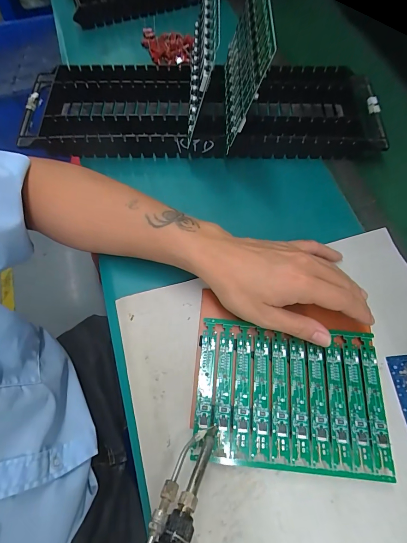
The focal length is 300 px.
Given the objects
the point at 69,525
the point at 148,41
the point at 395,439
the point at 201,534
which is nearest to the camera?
the point at 201,534

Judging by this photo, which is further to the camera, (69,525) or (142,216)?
(69,525)

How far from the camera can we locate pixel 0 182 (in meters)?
0.266

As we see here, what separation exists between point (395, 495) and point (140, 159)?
0.432 metres

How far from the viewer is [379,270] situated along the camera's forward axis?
12.79 inches

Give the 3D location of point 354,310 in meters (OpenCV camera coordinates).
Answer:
(0.133, 0.035, 0.264)

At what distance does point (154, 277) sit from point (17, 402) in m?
0.176

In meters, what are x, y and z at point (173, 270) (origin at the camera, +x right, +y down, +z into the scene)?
(-0.032, -0.001, 0.319)

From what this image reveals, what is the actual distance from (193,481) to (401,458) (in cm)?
18.5

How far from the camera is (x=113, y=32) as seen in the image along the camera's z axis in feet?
1.500

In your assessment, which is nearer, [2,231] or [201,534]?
[201,534]

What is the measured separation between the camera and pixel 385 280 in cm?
32.1

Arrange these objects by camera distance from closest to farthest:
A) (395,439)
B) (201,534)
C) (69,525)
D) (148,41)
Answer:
(201,534), (395,439), (69,525), (148,41)

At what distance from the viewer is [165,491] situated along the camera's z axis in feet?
0.657

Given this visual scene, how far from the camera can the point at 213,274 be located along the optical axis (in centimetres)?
26.7

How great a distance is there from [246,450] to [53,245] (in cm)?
111.5

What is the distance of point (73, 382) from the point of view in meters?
0.405

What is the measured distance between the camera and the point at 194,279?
1.053ft

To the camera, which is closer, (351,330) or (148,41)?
(351,330)

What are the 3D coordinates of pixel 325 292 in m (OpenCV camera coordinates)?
(0.104, 0.018, 0.255)

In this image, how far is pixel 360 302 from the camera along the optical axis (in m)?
0.269

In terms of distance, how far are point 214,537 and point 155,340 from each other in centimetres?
16.5

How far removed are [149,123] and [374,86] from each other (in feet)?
1.077
